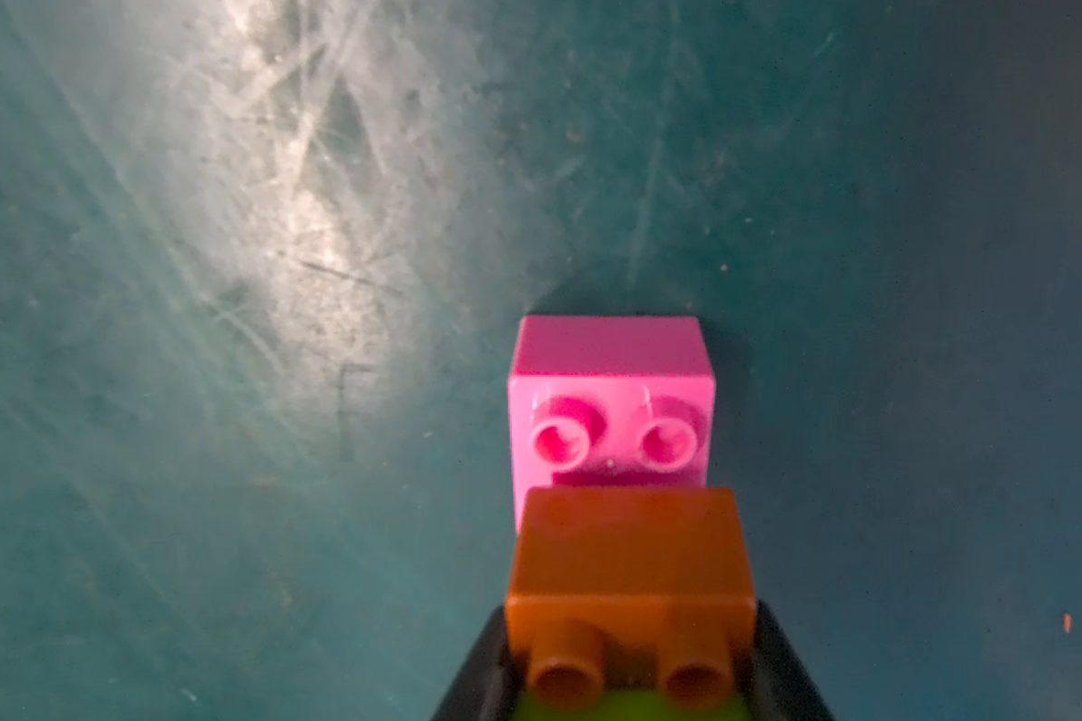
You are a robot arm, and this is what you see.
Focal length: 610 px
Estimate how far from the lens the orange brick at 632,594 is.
0.076 metres.

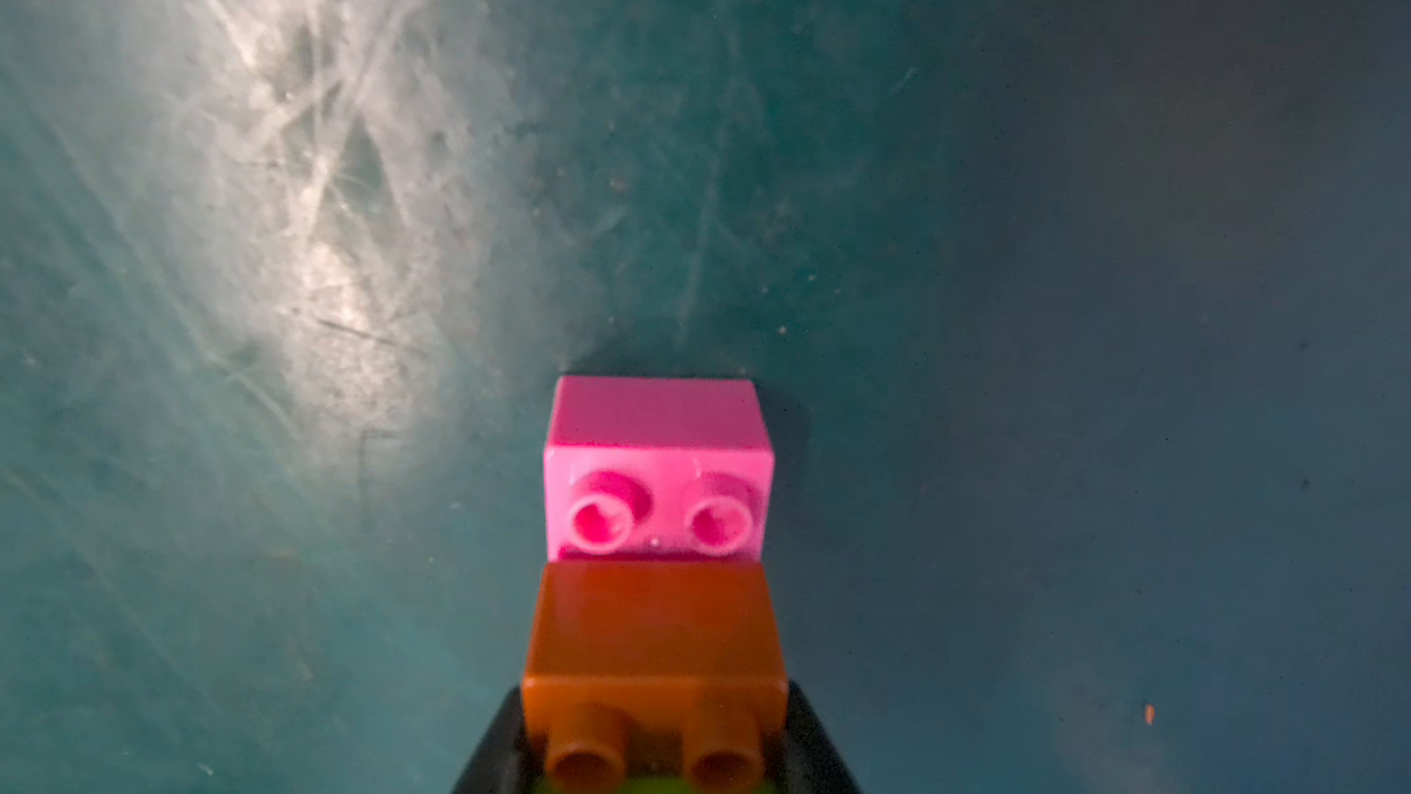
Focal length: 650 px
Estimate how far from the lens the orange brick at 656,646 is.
0.078 metres.

